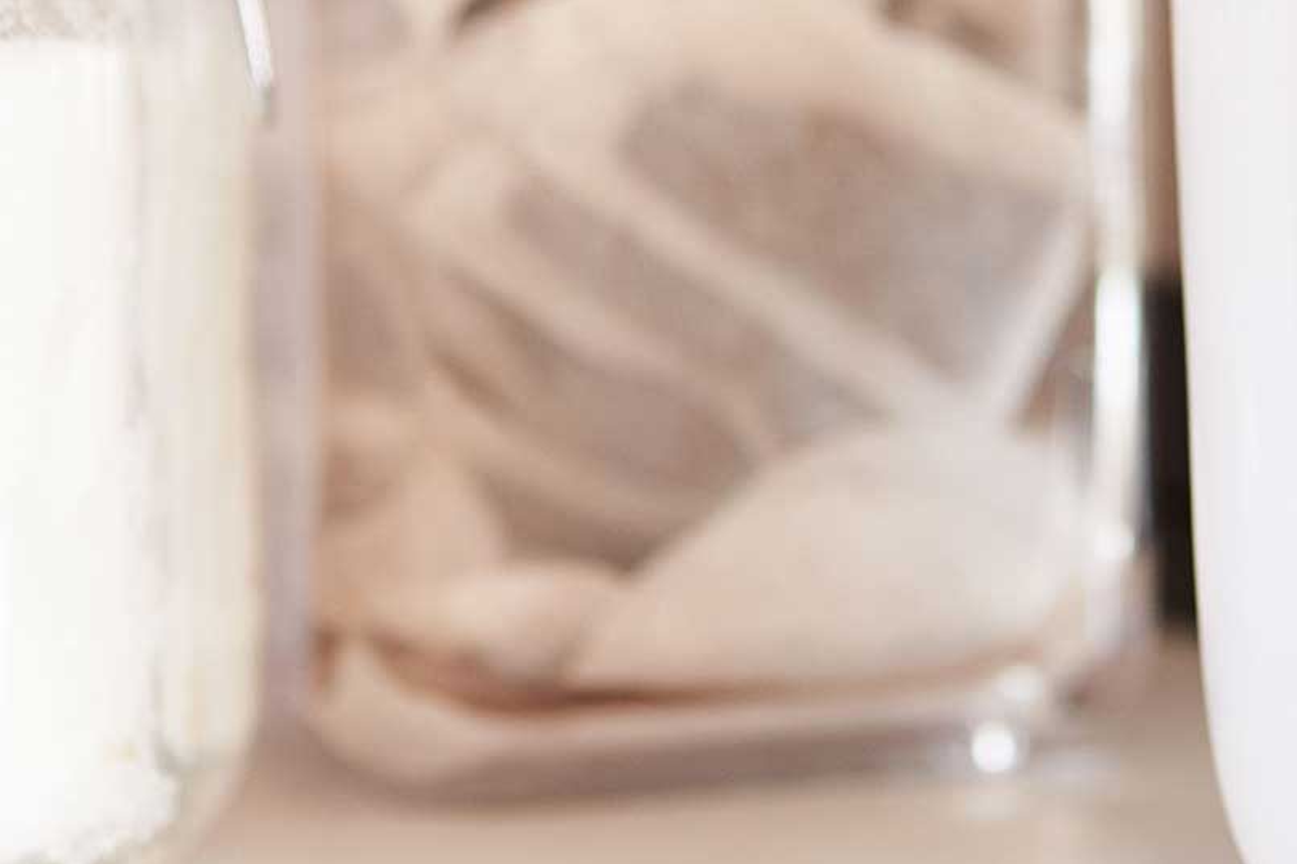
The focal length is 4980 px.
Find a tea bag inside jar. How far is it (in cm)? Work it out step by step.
Location: (760, 187)
Opposite edges: (451, 82), (1070, 293)
Size in the image = √((1070 - 451)² + (293 - 82)²) = 654 px
True size ≈ 7.4 cm
Depth = focal length × true size / size in the image = 4980 × 7.4 / 654 = 56.3 cm
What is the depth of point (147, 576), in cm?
51.7
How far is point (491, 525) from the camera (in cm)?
55.3
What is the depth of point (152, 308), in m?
0.520
